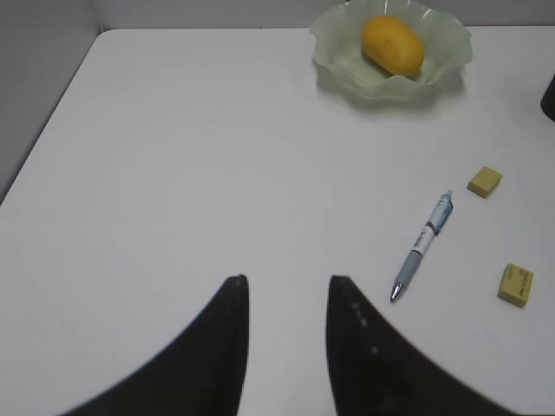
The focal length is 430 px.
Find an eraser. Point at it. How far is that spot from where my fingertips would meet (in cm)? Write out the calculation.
Where the fingertips would meet: at (285, 304), depth ≈ 12.0 cm
Eraser: at (517, 279), depth ≈ 37.9 cm
Forward = object depth - fingertip depth = 37.9 - 12.0 = 25.9 cm
Right of the fingertips ≈ 20.9 cm
Down from the fingertips ≈ 4.5 cm
Total distance = sqrt(forward^2 + right^2 + down^2) = sqrt(25.9^2 + 20.9^2 + 4.5^2) = 33.6 cm
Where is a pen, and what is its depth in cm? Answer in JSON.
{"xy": [440, 214], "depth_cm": 42.9}
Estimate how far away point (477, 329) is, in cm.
36.1
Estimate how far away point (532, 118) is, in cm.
53.6
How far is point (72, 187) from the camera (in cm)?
47.4
